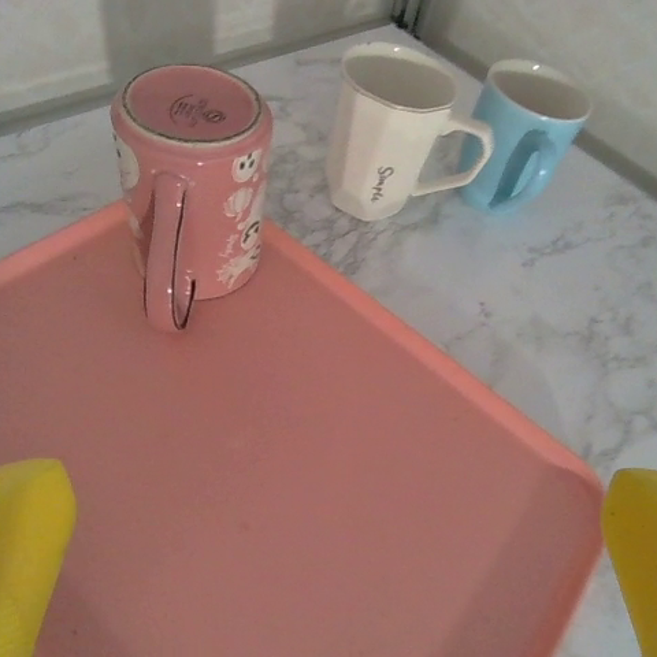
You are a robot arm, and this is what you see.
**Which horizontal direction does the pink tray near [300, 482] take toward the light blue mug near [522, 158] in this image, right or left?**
right

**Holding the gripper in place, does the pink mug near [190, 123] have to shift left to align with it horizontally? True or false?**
false

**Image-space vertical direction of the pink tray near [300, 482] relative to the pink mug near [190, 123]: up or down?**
down

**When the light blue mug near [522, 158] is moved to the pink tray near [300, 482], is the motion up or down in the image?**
down

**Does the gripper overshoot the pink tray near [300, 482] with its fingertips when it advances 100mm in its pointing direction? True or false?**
false

